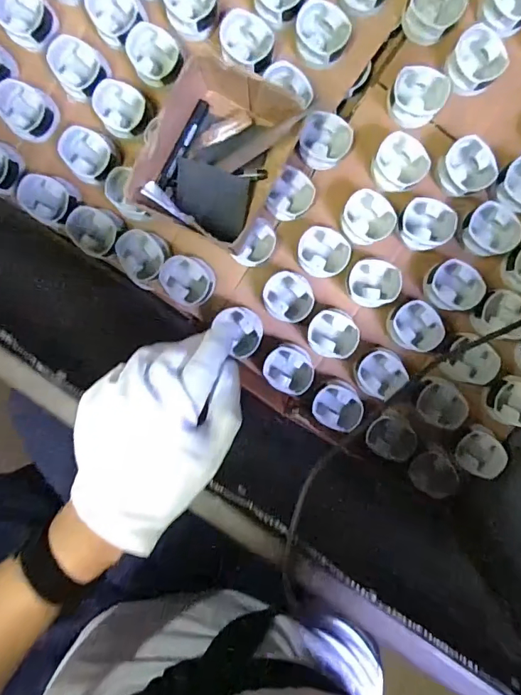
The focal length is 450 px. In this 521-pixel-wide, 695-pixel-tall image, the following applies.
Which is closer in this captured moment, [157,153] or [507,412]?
[157,153]

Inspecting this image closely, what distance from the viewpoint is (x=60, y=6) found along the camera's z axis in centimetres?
66.5

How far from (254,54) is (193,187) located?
0.719 ft

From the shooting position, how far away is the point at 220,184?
0.607 meters

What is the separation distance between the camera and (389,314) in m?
0.688

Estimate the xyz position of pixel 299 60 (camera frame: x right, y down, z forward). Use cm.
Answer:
(6.0, -43.7, 66.9)

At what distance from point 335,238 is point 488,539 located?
46.1 cm

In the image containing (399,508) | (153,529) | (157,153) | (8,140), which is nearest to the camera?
(153,529)

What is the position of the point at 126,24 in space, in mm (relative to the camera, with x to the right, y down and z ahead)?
(-190, -459, 627)

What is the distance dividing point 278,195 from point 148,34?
29.2cm

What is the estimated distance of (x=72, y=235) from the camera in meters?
0.671

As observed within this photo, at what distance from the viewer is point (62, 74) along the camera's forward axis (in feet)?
2.147

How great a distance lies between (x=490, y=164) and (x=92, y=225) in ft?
1.937

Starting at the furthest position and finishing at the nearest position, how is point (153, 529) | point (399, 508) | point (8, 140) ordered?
point (8, 140), point (399, 508), point (153, 529)

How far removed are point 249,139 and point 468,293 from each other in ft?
1.281

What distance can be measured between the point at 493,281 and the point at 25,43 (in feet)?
2.593

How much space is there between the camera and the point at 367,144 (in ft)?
2.278

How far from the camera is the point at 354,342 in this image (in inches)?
26.87

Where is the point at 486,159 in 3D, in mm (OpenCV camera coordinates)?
(321, -266, 622)

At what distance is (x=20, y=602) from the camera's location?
0.287 meters

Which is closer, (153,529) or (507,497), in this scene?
(153,529)

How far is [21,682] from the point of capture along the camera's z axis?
0.467 metres

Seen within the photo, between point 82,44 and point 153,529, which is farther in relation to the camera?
point 82,44
